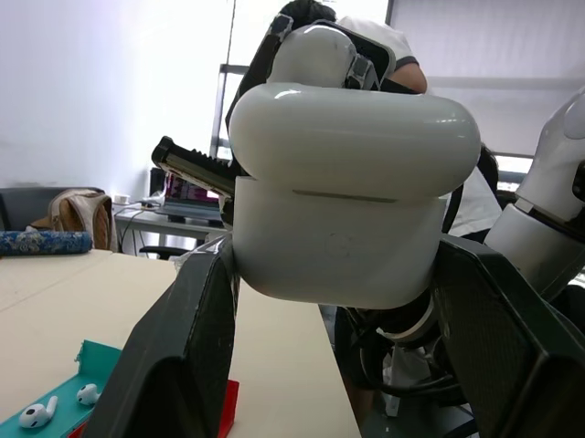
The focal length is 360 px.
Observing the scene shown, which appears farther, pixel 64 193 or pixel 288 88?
pixel 64 193

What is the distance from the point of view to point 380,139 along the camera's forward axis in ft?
0.23

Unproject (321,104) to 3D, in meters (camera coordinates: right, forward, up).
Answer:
(0.006, 0.072, 0.023)

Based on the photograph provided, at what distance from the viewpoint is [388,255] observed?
85mm

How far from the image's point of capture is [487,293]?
0.223 feet

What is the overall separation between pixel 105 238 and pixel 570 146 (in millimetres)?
1057

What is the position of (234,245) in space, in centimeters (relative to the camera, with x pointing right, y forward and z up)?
(-1.5, 9.3, -0.6)

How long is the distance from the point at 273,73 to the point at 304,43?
13 millimetres

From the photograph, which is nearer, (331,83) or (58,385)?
(331,83)

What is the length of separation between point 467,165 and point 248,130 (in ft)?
0.15

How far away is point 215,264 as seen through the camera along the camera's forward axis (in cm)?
8.0

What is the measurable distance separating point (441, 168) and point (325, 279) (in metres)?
0.04

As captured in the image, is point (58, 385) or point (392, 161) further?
point (58, 385)

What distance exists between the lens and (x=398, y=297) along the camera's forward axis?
0.286 ft

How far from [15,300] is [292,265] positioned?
523 mm

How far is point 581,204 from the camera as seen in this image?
22.8 cm

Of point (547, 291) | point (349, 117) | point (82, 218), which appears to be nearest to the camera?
point (349, 117)

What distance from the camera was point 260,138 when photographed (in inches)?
2.88

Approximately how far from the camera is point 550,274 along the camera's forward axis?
0.799 feet

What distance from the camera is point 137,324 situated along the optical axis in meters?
0.06

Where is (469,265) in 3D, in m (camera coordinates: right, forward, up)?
(0.038, 0.076, -0.009)

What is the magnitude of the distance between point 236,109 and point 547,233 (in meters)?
0.25

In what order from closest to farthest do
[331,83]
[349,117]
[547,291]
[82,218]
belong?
[349,117], [331,83], [547,291], [82,218]
